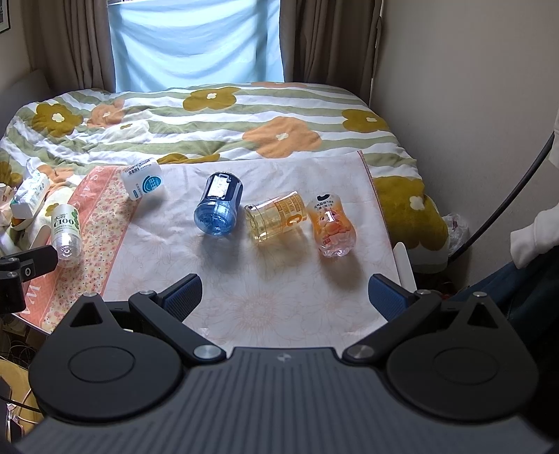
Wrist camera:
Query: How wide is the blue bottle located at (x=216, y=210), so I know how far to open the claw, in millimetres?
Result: 57 mm
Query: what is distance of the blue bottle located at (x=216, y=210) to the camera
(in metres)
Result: 0.366 m
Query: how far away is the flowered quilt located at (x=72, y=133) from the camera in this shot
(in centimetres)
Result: 91.3 cm
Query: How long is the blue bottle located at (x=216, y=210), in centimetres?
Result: 10.0 cm
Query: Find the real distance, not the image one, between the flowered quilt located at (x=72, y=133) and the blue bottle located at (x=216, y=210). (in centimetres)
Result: 115.0 cm
